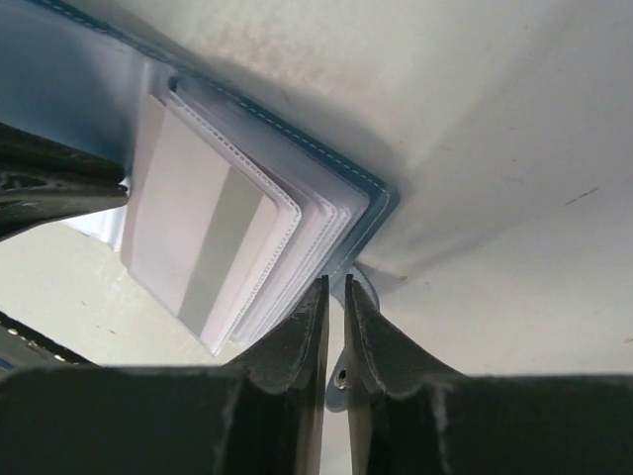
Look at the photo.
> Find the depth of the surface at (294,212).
120 mm
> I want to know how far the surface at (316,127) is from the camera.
131 mm
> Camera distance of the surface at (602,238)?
127 mm
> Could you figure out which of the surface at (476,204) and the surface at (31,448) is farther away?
the surface at (476,204)
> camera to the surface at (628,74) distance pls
98 mm
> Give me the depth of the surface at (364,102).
122 mm
